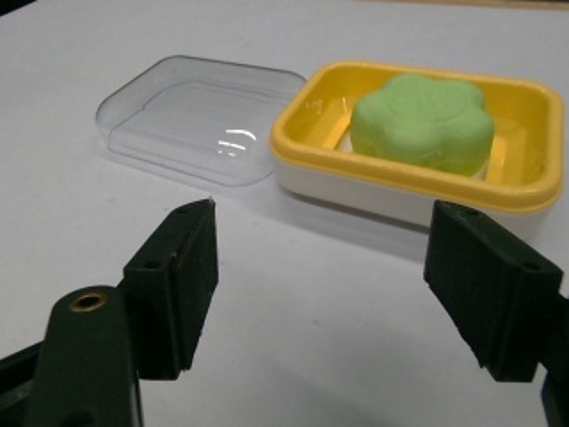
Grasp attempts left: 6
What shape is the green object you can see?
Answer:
It is shaped like a flower with rounded petals.
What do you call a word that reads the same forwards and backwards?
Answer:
A word that reads the same both ways is called a palindrome.
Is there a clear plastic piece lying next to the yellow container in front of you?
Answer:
Yes, there is.
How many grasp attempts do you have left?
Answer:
I have 6 grasp attempts left.
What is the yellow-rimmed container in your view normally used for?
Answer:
Holding a bar of soap.
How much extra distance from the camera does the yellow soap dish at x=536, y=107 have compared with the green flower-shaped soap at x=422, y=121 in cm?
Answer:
approx. 2.6 centimetres
